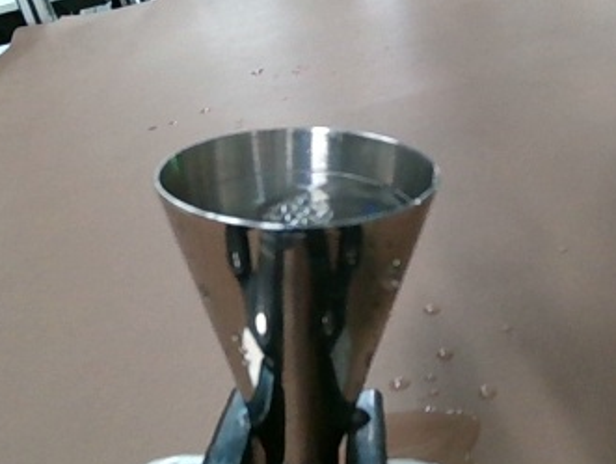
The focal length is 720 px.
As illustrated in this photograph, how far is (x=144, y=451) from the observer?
297mm

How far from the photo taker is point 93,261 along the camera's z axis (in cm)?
45.1

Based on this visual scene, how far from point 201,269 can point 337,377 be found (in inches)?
1.09

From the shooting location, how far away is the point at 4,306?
42.9 centimetres

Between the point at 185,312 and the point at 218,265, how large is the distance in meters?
0.277

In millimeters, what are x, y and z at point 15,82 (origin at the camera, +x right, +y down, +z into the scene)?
(-377, -193, 940)

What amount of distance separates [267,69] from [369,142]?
61.8 cm

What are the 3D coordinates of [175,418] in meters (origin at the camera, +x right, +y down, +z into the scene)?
(-0.055, 0.077, 0.310)

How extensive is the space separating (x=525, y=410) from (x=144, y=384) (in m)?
0.168

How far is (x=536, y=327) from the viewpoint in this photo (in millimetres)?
301

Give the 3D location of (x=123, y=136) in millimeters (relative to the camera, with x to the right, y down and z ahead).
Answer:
(-163, -85, 648)

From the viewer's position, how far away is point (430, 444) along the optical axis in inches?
10.34

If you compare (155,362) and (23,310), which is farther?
(23,310)

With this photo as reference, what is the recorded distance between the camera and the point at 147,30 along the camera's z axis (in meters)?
1.044

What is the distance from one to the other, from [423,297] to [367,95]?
29.3 cm

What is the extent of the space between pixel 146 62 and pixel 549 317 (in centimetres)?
68.7

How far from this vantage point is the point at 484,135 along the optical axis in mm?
474

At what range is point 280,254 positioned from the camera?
0.101m

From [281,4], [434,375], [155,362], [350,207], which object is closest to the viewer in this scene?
[350,207]

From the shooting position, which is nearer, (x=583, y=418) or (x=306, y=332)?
(x=306, y=332)

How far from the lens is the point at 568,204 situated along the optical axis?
1.234ft

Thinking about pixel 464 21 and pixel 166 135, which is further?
pixel 464 21

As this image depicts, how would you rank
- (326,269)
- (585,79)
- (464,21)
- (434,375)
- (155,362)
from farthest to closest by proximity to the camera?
1. (464,21)
2. (585,79)
3. (155,362)
4. (434,375)
5. (326,269)
